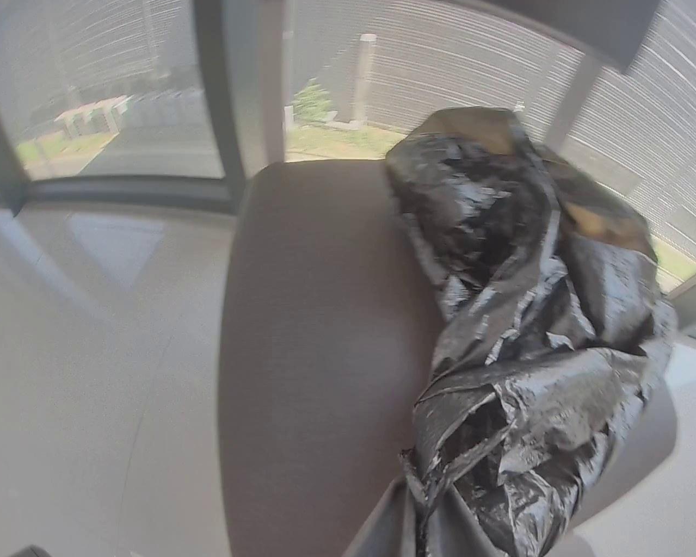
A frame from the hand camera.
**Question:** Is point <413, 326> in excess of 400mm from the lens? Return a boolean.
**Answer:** False

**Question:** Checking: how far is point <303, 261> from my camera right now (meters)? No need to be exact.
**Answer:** 0.21

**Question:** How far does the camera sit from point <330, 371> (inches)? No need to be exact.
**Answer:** 6

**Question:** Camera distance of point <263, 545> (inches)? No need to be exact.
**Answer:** 4

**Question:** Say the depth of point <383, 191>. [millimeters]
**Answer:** 259

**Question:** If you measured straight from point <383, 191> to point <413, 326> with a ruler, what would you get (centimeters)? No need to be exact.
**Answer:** 14

